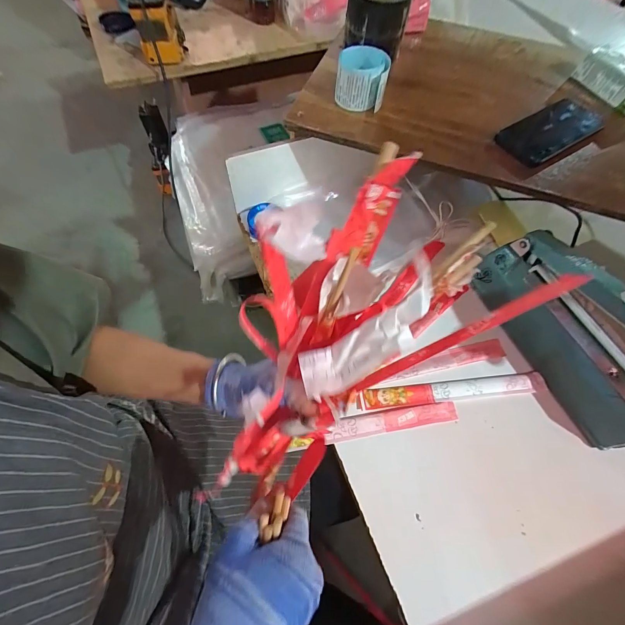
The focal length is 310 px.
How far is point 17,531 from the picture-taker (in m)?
0.178

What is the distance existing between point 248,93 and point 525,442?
120.8 centimetres

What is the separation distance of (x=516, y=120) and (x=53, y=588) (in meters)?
0.754

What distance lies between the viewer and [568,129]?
18.73 inches

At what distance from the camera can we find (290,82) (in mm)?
1085

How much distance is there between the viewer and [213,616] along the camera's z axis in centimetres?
19.0

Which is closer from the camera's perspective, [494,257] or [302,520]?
[302,520]

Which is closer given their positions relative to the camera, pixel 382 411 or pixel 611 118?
pixel 382 411

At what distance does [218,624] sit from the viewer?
187 mm

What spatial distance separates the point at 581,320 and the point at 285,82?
1.124 metres

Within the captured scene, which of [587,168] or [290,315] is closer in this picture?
[290,315]

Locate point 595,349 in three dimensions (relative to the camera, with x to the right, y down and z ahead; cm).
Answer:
(37.6, 5.0, 41.9)

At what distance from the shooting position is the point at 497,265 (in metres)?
0.490

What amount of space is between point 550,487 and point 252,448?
41.2cm

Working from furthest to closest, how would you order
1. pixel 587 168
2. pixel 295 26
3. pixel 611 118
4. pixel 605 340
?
1. pixel 295 26
2. pixel 611 118
3. pixel 587 168
4. pixel 605 340

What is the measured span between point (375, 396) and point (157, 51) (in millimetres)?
971

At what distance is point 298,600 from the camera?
205 mm

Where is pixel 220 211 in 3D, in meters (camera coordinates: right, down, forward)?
(-0.223, -0.240, 0.738)

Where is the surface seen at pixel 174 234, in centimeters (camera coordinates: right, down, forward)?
(-56.5, -31.6, 125.7)

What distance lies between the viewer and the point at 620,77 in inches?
20.68

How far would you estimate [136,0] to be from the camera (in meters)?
0.732

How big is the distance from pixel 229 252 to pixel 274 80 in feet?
2.407

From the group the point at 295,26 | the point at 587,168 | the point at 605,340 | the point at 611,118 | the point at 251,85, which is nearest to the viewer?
the point at 605,340
